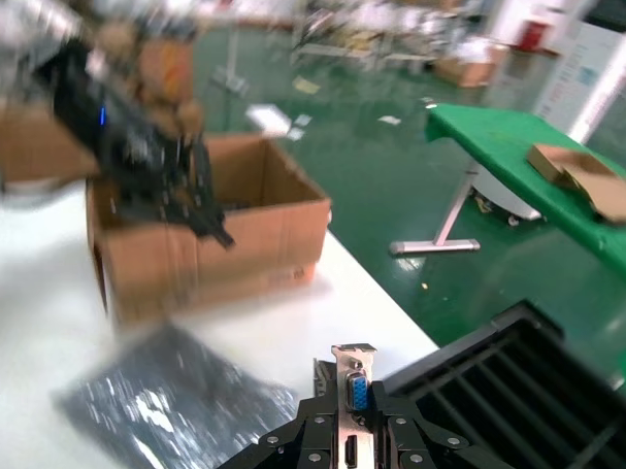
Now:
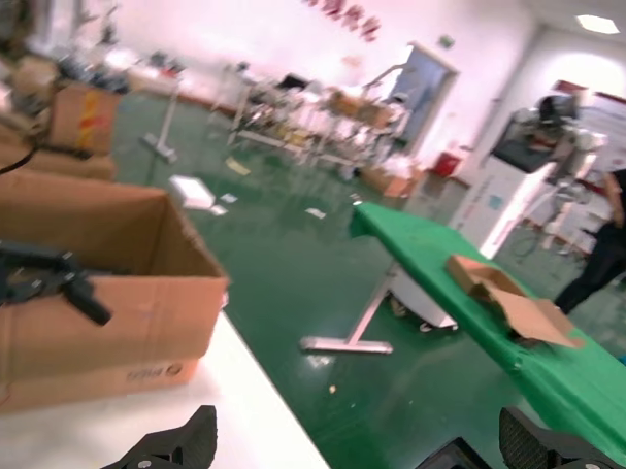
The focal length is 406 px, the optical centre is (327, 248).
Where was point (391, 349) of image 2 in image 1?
[478, 246]
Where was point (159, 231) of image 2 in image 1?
[265, 169]
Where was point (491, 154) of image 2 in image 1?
[581, 19]
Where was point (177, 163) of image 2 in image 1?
[249, 94]
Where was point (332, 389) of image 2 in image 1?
[424, 286]
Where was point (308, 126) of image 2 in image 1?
[370, 24]
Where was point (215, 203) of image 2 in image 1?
[291, 127]
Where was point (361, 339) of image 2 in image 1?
[448, 239]
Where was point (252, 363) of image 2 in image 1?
[355, 264]
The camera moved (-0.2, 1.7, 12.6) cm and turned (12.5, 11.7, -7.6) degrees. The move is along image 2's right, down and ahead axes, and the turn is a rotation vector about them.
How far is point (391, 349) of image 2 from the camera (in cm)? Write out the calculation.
Match in image 1: (478, 246)
Lens distortion: small
Without the rotation = (478, 246) rotated by (-12.5, -11.7, 7.6) degrees = (385, 348)
Disparity in x = 385 - 391 = -6 px, too small to triangulate
Estimated depth ~ 207.4 cm
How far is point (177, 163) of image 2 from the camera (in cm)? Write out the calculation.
Match in image 1: (249, 94)
Lens distortion: small
Without the rotation = (249, 94) rotated by (-12.5, -11.7, 7.6) degrees = (182, 169)
Disparity in y = 169 - 163 = 6 px, too small to triangulate
Estimated depth ~ 327.6 cm
